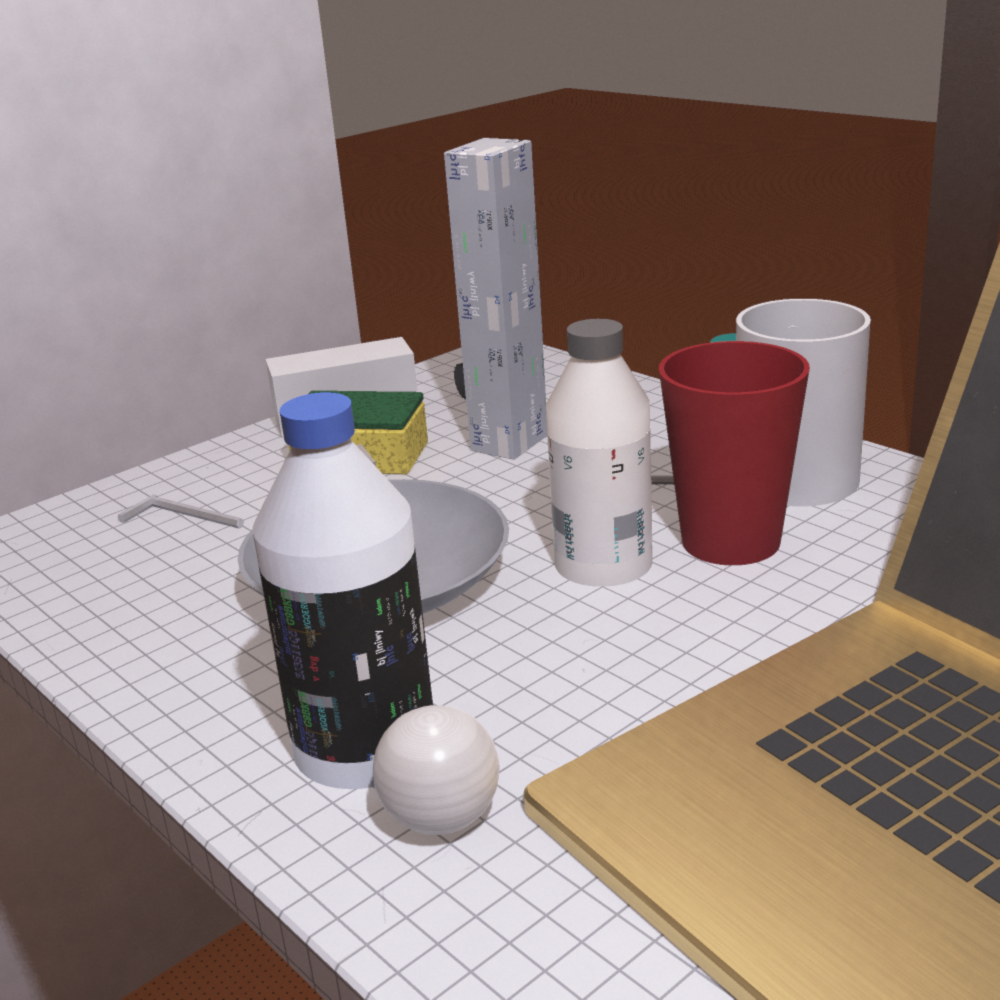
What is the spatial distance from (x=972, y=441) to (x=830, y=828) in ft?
0.733

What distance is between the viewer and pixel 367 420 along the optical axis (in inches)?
33.71

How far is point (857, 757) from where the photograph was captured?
1.798 ft

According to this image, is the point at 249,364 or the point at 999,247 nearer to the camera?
the point at 999,247

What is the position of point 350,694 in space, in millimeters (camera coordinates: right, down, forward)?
(-65, 85, 548)

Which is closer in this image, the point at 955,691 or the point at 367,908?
the point at 367,908

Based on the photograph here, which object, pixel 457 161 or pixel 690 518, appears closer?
pixel 690 518

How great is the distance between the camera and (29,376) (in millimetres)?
1093

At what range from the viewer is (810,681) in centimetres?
60.0

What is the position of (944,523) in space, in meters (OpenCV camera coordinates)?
(0.225, 0.012, 0.633)

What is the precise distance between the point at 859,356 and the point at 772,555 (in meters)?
0.133

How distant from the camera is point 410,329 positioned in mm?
3329

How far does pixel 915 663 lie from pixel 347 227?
13.007 ft

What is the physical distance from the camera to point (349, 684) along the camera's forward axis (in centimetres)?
54.5

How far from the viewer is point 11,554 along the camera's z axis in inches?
31.63

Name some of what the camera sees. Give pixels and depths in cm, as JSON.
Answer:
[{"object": "bottle", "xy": [339, 595], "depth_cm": 52.5}]

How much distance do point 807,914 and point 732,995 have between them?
43mm

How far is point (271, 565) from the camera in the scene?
0.529m
